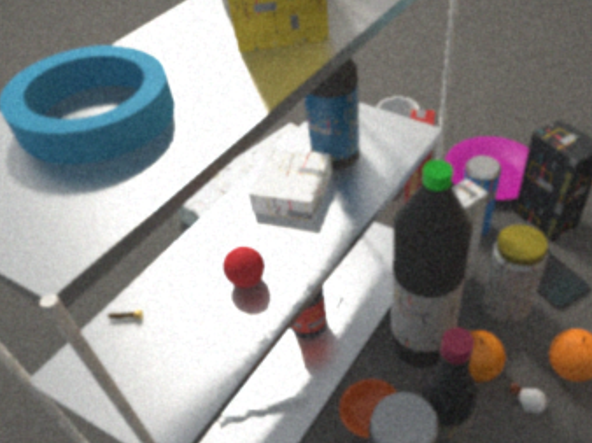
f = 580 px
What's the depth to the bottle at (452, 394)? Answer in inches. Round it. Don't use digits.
Twenty-two inches
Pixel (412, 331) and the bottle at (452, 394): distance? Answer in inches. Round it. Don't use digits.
Six inches
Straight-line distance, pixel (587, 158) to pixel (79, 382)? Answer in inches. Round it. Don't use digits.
Twenty-seven inches
